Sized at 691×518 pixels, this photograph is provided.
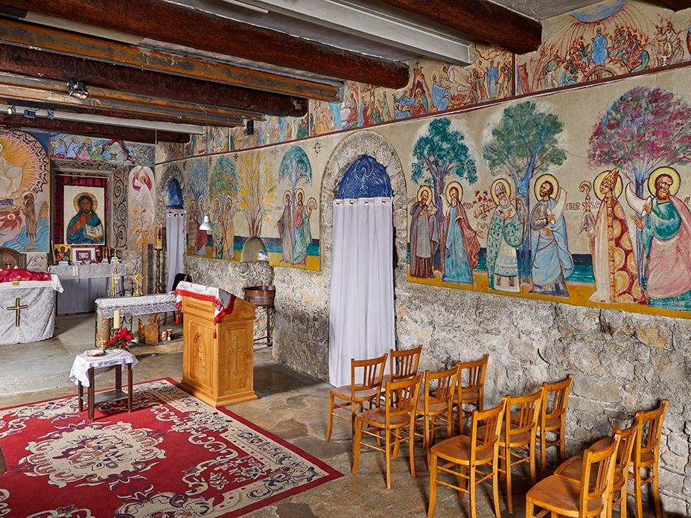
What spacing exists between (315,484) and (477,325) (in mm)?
2213

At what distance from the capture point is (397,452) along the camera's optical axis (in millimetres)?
5061

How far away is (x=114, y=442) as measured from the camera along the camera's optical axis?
17.4 ft

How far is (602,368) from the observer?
447 cm

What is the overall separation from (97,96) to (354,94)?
11.0 feet

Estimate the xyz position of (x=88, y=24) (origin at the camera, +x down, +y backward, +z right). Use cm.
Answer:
(-192, -437, -209)

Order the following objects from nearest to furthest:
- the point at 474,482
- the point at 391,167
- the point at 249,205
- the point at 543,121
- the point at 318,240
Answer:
the point at 474,482
the point at 543,121
the point at 391,167
the point at 318,240
the point at 249,205

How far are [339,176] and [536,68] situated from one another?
3.02 metres

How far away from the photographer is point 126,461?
4.87 m

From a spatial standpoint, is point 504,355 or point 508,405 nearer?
point 508,405

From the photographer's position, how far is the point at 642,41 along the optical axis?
4.19 m

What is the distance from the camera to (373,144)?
6.60m

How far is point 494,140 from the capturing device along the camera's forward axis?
5217 mm

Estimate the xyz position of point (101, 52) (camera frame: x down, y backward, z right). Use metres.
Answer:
(-2.03, -5.26, -2.40)

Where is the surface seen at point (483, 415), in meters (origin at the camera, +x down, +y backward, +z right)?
(1.06, -3.65, 0.94)

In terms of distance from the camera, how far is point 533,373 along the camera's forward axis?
4960 mm

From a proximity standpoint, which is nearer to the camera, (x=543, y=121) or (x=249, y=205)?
(x=543, y=121)

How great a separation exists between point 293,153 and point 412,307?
3240 mm

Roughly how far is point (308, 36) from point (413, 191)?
6.54ft

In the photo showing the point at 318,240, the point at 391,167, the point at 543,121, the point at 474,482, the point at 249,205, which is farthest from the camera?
the point at 249,205

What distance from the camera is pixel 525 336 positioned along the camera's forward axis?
5.01m

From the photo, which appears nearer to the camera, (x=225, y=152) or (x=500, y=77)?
(x=500, y=77)

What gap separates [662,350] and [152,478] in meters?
4.26
